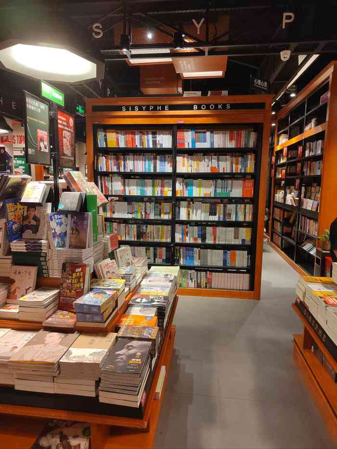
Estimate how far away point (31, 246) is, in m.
1.925
